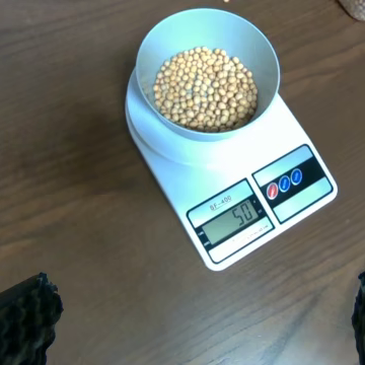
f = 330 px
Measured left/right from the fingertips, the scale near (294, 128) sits 0.086 m to the right.
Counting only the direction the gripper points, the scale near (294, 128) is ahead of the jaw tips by 0.251 m.
